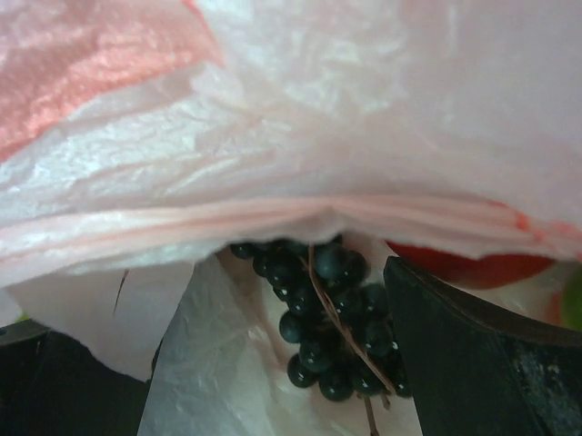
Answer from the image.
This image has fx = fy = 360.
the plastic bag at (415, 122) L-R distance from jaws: right by 6.7 centimetres
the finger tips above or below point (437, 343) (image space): above
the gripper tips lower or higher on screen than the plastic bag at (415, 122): lower
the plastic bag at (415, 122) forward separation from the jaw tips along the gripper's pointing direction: 6.9 centimetres
